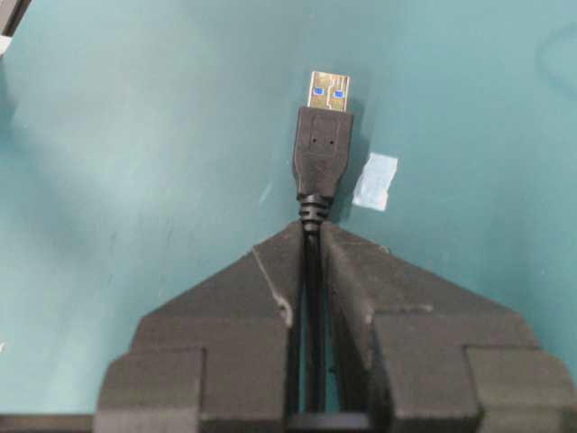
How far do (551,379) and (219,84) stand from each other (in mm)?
117

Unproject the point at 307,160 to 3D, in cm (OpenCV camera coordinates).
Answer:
(0.6, -1.7, 15.9)

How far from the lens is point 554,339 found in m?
0.143

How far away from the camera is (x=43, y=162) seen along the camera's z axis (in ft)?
0.516

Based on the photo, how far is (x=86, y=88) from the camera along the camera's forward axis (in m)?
0.161

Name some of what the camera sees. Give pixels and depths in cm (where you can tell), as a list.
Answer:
- wire (325, 149)
- small pale scrap (376, 180): 15.2 cm

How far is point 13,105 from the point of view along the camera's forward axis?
0.527 feet

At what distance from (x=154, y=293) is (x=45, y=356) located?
3.1 centimetres

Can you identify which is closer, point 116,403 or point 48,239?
point 116,403

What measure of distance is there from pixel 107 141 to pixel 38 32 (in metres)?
0.039

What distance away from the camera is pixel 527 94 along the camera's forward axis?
0.154 metres

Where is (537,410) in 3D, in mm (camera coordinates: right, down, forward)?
(28, 21, 65)

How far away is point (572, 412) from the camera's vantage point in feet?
0.214

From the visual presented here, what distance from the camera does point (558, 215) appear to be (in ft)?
0.486

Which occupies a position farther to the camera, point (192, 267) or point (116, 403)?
point (192, 267)

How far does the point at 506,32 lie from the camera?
157mm

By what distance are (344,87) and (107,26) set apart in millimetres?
69
